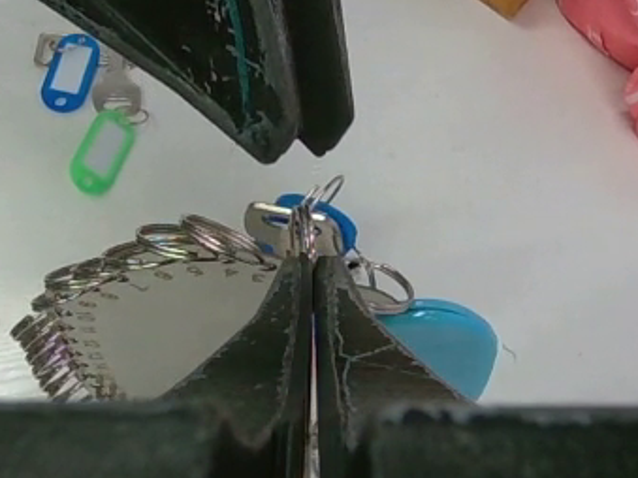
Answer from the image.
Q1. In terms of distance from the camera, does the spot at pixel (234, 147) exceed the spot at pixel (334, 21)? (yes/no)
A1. yes

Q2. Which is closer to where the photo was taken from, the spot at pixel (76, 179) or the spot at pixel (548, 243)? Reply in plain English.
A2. Pretty sure it's the spot at pixel (76, 179).

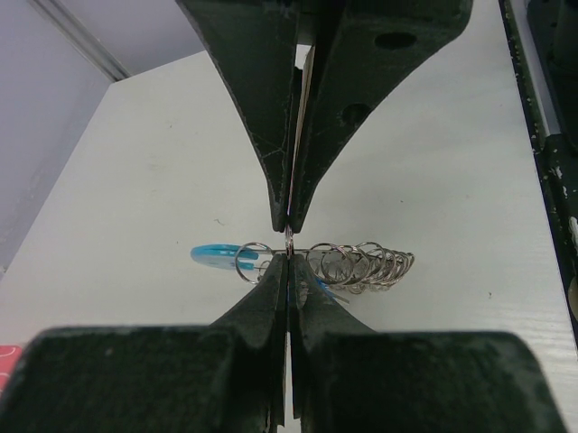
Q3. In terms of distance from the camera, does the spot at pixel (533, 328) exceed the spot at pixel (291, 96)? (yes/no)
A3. yes

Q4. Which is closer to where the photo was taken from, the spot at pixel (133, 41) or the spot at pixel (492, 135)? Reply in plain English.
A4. Pretty sure it's the spot at pixel (492, 135).

